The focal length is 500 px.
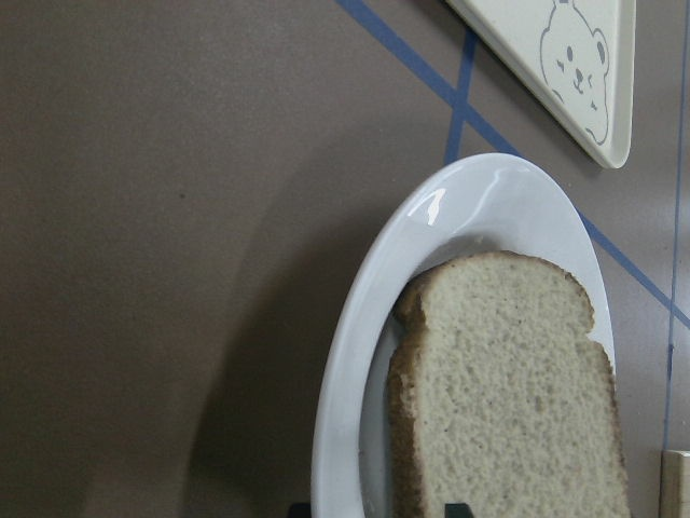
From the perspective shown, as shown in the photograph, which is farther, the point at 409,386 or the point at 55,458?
the point at 409,386

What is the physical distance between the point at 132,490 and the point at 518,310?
144mm

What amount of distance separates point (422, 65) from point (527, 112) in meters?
0.100

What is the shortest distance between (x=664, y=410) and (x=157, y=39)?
527mm

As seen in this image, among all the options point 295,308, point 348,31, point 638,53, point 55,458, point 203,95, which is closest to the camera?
point 55,458

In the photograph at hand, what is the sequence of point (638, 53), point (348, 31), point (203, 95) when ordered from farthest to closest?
1. point (638, 53)
2. point (348, 31)
3. point (203, 95)

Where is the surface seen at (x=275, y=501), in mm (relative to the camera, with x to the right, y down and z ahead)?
(-24, 82, 170)

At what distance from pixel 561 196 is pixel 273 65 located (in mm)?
144

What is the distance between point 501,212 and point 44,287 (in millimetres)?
169

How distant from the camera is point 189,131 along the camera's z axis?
15.2 centimetres

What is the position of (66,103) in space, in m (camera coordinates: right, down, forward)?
(-0.072, -0.041, 0.129)

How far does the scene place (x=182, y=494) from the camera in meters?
0.148

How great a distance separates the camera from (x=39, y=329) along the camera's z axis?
124mm

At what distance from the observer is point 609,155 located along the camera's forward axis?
379 mm

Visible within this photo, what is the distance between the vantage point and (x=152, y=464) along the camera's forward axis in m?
0.142

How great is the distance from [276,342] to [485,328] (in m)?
0.075

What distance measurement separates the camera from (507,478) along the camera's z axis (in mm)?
176

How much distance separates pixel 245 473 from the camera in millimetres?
163

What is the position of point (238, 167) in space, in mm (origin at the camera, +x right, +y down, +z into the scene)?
(-35, -31, 164)

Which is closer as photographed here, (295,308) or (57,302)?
(57,302)

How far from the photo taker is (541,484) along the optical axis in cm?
18.5

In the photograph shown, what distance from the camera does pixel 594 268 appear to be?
0.874 feet

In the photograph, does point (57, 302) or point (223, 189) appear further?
point (223, 189)
